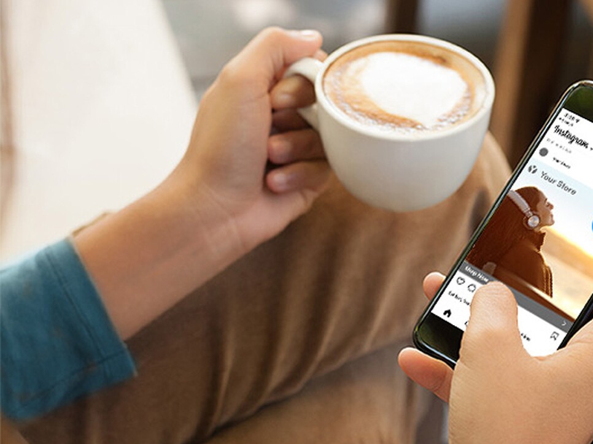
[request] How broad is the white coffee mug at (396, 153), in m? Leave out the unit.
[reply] 0.095
